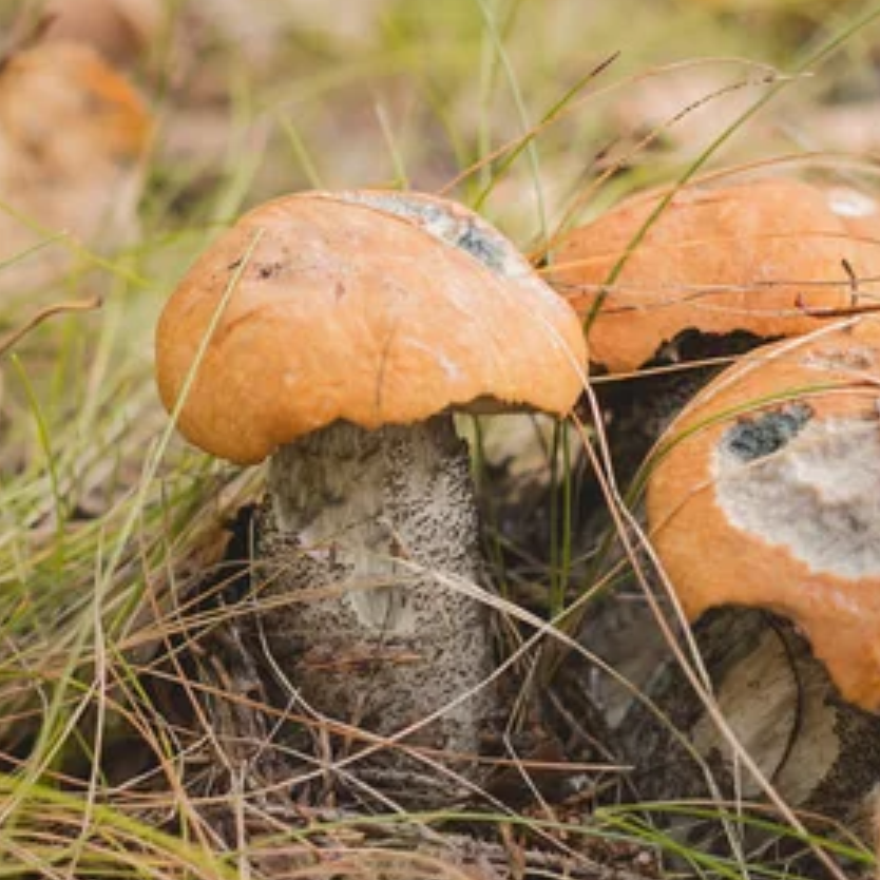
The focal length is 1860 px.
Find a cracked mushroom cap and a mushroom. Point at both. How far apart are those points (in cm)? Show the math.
Cracked mushroom cap: pixel (849, 542), depth ≈ 31.7 cm
Mushroom: pixel (365, 438), depth ≈ 34.5 cm
Offset in the image plane ≈ 8.5 cm
Depth offset = 34.5 - 31.7 = 2.8 cm
Distance = sqrt(offset in the image plane^2 + depth offset^2) = sqrt(8.5^2 + 2.8^2) = 8.9 cm
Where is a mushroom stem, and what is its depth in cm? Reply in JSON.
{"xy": [378, 584], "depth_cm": 35.6}
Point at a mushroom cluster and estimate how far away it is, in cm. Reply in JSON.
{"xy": [707, 444], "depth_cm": 33.4}
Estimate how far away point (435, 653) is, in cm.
36.4
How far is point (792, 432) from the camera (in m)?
0.333
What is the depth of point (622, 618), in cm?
39.7
